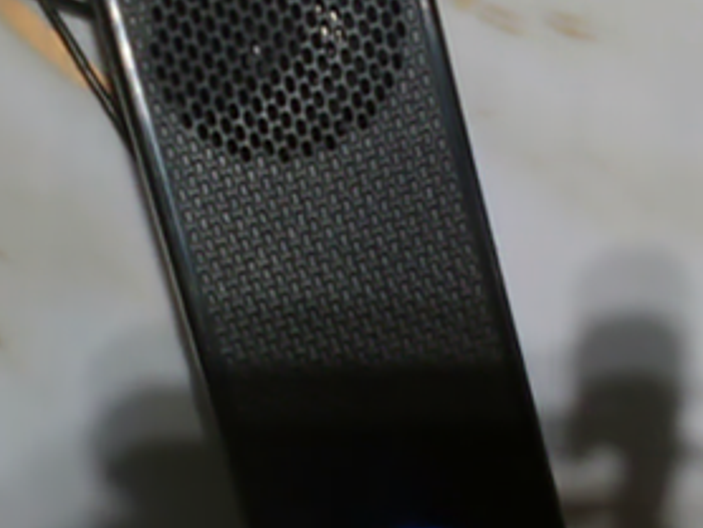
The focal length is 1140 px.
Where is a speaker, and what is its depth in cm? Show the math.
Position in the image: (266, 13)
Opposite edges: (177, 296), (487, 220)
Span in pixels = sqrt((487 - 177)^2 + (296 - 220)^2) = 319 px
Real span ≈ 5.5 cm
Depth = focal length * real span / span in pixels = 1140 * 5.5 / 319 = 19.7 cm
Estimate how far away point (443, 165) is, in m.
0.20
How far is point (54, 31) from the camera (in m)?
0.26
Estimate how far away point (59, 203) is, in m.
0.26
